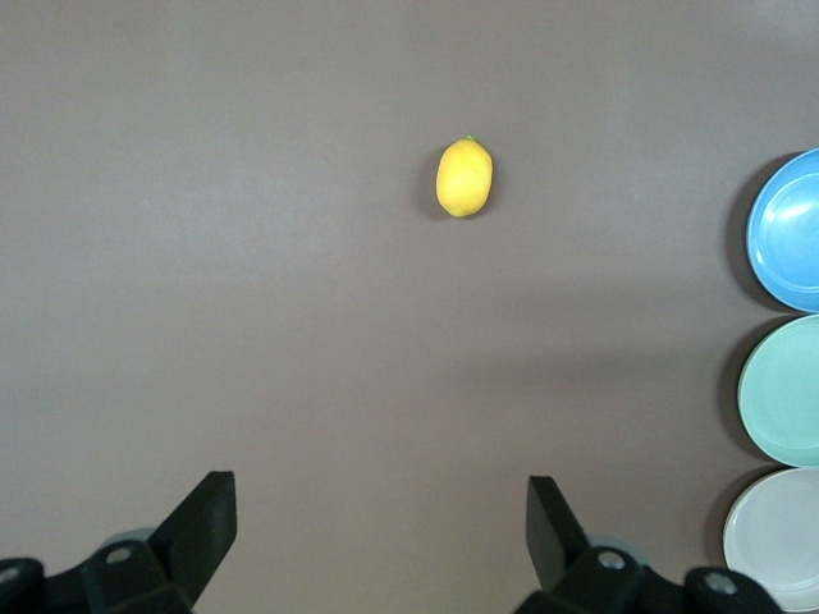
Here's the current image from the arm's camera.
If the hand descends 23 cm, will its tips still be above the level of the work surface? Yes.
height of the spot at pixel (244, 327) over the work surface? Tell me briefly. It's 0.0 cm up.
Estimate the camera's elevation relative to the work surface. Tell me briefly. The camera is at 61.6 cm.
